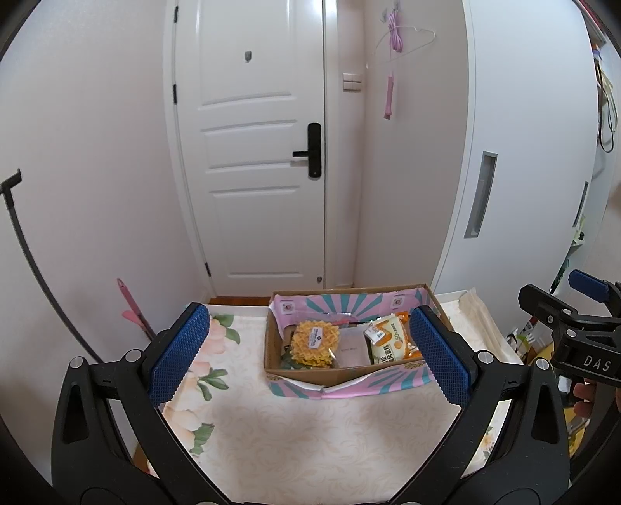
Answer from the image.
Input: How far is the white door at (252, 155) located from the open cardboard box at (330, 375)?
Output: about 1065 mm
Input: The point at (335, 226) or the cream floral cloth at (310, 434), which one's closer?
Output: the cream floral cloth at (310, 434)
Input: Which of the two, the orange-and-white snack bag at (389, 339) or the point at (243, 59), is further from the camera?
Output: the point at (243, 59)
Input: Can you tell how far the open cardboard box at (330, 375) is from the camera?
Output: about 302 mm
Input: What distance is the yellow waffle snack at (312, 342) from the camera at?
Output: about 381 mm
Input: Which one is more distant from the lens: the white door at (252, 155) or the point at (495, 111)?
Output: the white door at (252, 155)
Input: Please determine whether the grey-pink packet at (351, 349) is closer to the camera than the point at (509, 242). Reply YES or NO.
Output: YES
